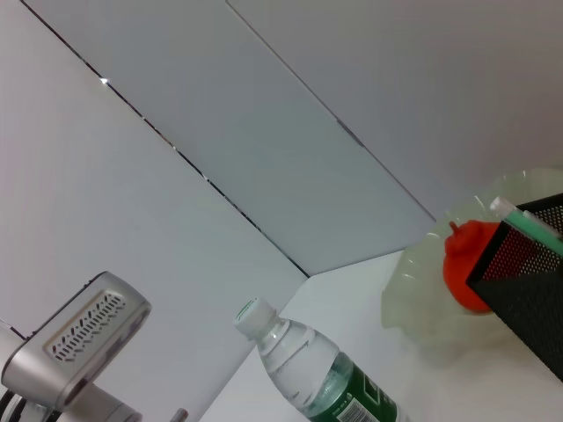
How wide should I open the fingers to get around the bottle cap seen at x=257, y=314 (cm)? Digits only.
3.1
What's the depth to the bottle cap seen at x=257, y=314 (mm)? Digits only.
424
